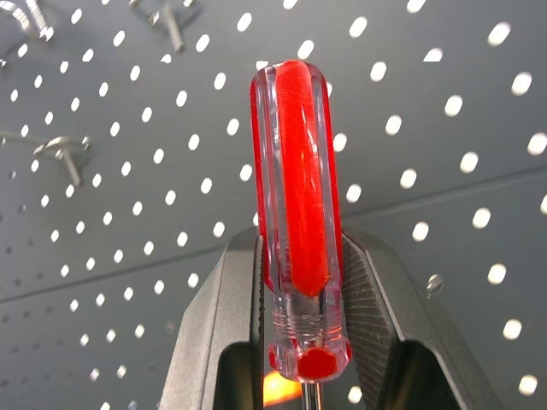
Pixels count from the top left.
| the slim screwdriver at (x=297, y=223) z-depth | 8.1 cm |
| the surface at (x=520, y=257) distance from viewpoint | 12.6 cm |
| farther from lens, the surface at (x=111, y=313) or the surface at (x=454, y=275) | the surface at (x=111, y=313) |
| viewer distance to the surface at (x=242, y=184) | 16.2 cm |
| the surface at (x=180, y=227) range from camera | 17.5 cm |
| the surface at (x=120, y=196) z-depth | 18.9 cm |
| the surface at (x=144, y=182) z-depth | 18.2 cm |
